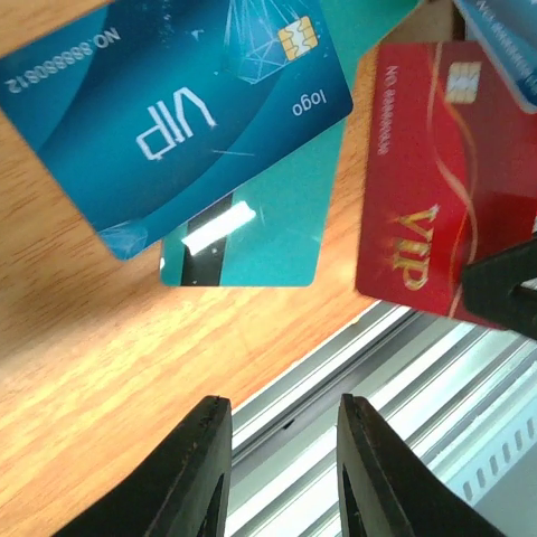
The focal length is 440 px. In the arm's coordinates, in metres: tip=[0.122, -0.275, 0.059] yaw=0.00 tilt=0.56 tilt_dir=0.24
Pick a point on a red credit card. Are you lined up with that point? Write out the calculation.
Red credit card: at (460, 161)
Spot straight below the gripper: (201, 328)
Gap right in the picture ≈ 0.075 m
Gap up in the picture ≈ 0.051 m
Picture right, in the arm's axes = (cos(yaw), sin(yaw)) = (cos(0.00), sin(0.00)) = (1.000, 0.000)
Picture up, in the arm's axes = (-sin(yaw), cos(yaw)) = (0.000, 1.000)
Move = gap right × picture right + gap up × picture up = 0.075 × (1.000, 0.000) + 0.051 × (0.000, 1.000) = (0.075, 0.051) m
Target = tip + move = (0.122, -0.275) + (0.075, 0.051) = (0.197, -0.224) m
Distance to move = √(0.075² + 0.051²) = 0.091 m
Lined up (within 0.02 m)? 0.091 ≥ 0.02, so no
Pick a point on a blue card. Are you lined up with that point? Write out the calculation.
Blue card: at (152, 105)
Spot straight below the gripper: (201, 328)
Gap right in the picture ≈ -0.010 m
Gap up in the picture ≈ 0.066 m
Picture right, in the arm's axes = (cos(yaw), sin(yaw)) = (cos(0.00), sin(0.00)) = (1.000, 0.000)
Picture up, in the arm's axes = (-sin(yaw), cos(yaw)) = (0.000, 1.000)
Move = gap right × picture right + gap up × picture up = -0.010 × (1.000, 0.000) + 0.066 × (0.000, 1.000) = (-0.010, 0.066) m
Target = tip + move = (0.122, -0.275) + (-0.010, 0.066) = (0.112, -0.209) m
Distance to move = √((-0.010)² + 0.066²) = 0.067 m
Lined up (within 0.02 m)? 0.067 ≥ 0.02, so no
